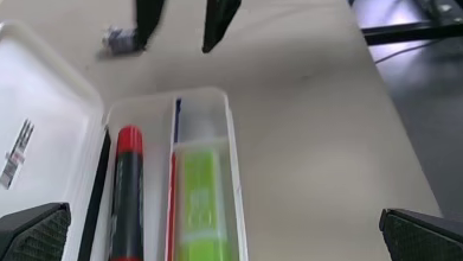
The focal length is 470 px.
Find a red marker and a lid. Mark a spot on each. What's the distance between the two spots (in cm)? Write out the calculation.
Red marker: at (127, 218), depth ≈ 25.3 cm
Lid: at (8, 142), depth ≈ 24.6 cm
Offset in the image plane ≈ 7.4 cm
Depth offset = 25.3 − 24.6 = 0.7 cm
Distance = √(offset in the image plane² + depth offset²) = √(7.4² + 0.7²) = 7.4 cm
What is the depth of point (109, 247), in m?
0.259
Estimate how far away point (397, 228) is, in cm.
9.6
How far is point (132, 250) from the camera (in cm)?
24.0
